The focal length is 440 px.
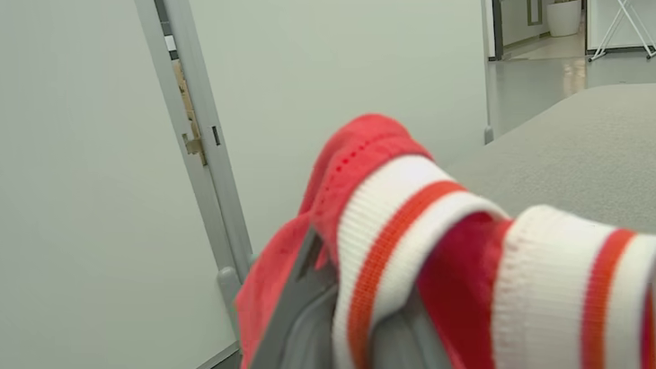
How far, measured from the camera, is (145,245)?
0.720 m

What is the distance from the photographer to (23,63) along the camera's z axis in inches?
22.81

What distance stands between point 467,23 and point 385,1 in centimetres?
36.1

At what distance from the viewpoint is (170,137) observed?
72.7 centimetres

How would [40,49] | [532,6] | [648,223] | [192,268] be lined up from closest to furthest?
[648,223] < [40,49] < [192,268] < [532,6]

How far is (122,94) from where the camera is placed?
2.195ft

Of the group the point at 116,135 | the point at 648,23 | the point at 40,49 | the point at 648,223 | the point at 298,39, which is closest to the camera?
the point at 648,223

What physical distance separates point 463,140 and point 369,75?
0.453 m

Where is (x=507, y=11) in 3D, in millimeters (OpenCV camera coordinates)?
(1707, -1649, 4142)

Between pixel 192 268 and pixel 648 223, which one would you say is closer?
pixel 648 223

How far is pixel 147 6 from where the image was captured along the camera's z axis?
679 millimetres

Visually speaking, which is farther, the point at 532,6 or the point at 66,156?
the point at 532,6

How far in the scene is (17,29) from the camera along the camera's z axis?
56.8cm

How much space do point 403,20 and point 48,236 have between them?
87.1 cm

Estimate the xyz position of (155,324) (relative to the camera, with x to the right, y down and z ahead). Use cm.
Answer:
(-29.3, 23.9, 74.7)

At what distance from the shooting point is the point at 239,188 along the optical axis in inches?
32.49

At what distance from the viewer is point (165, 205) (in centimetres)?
73.6

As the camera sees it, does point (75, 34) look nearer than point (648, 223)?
No

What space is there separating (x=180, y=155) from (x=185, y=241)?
149mm

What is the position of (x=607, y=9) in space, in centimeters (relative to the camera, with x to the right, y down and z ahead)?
(218.0, -137.1, 335.6)

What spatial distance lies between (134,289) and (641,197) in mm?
742

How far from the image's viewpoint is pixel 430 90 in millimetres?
1182

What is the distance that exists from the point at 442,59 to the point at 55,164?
37.75 inches
